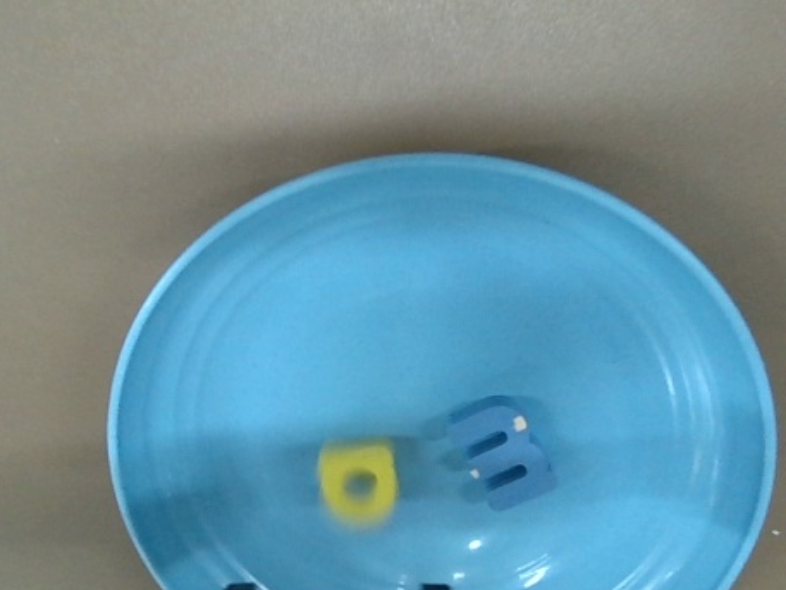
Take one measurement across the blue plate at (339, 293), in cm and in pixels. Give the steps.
Physical span ≈ 19.1 cm
Edges: (116, 490), (764, 372)
Apparent span = √((764 - 116)² + (490 - 372)²) = 659 px
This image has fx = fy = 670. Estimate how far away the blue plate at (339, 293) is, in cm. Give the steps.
Depth = focal length × physical span / apparent span = 670 × 19.1 / 659 = 19.4 cm
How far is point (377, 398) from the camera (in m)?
0.211
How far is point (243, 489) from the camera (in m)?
0.227
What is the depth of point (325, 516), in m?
0.230
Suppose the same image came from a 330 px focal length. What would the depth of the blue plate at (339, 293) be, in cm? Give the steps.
Depth = focal length × physical span / apparent span = 330 × 19.1 / 659 = 9.6 cm
